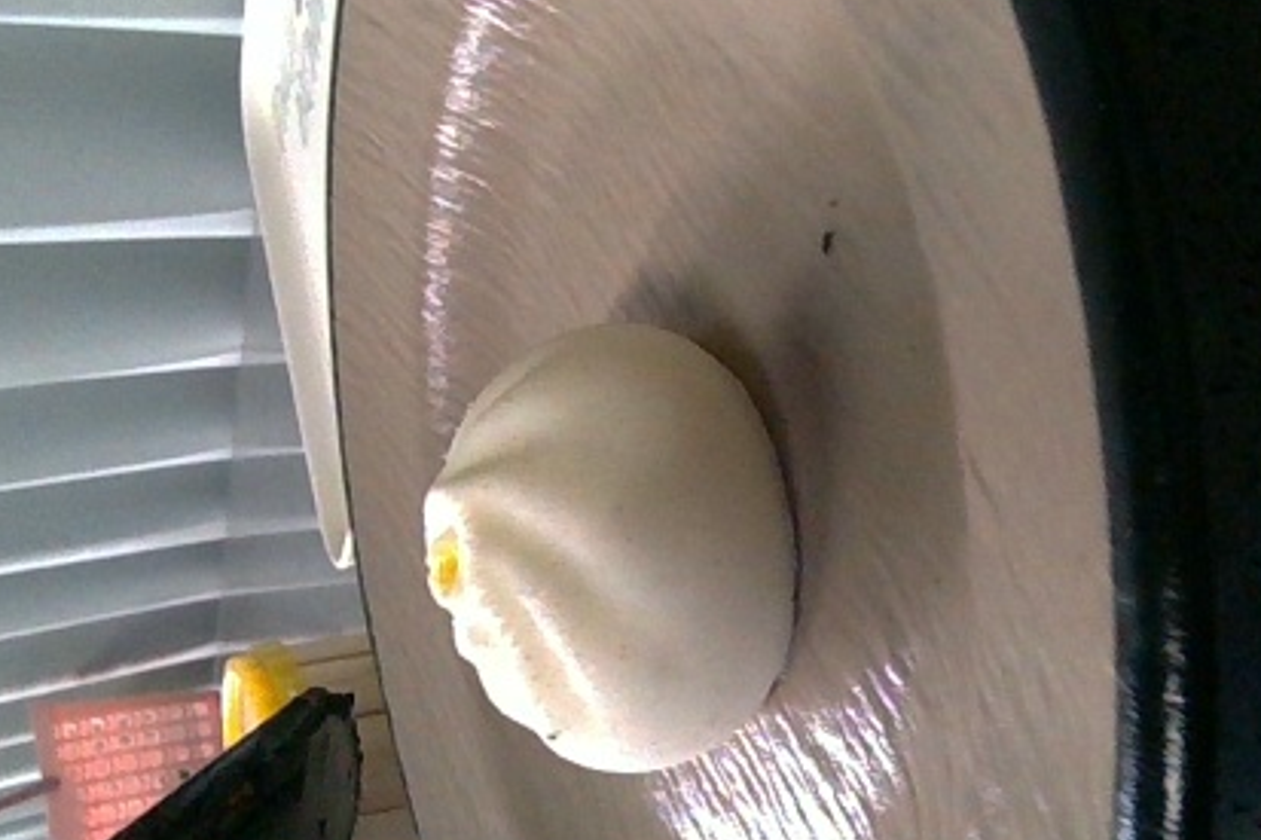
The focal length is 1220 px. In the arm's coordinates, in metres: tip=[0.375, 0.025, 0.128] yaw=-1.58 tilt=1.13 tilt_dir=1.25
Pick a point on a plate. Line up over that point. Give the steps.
Plate: pixel (703, 56)
Going straight down, the gripper lands at: (1249, 631)
Error right in the image ≈ -0.070 m
Error up in the image ≈ 0.058 m
Image right, in the arm's axes = (cos(yaw), sin(yaw)) = (cos(-1.58), sin(-1.58)) = (-0.009, -1.000)
Image up, in the arm's axes = (-sin(yaw), cos(yaw)) = (1.000, -0.009)
Move = error right × image right + error up × image up = -0.070 × (-0.009, -1.000) + 0.058 × (1.000, -0.009) = (0.059, 0.069) m
New position = tip + move = (0.375, 0.025) + (0.059, 0.069) = (0.434, 0.094) m
Length of the move = √(0.059² + 0.069²) = 0.091 m
Already lined up (within 0.02 m)? 0.091 ≥ 0.02, so no
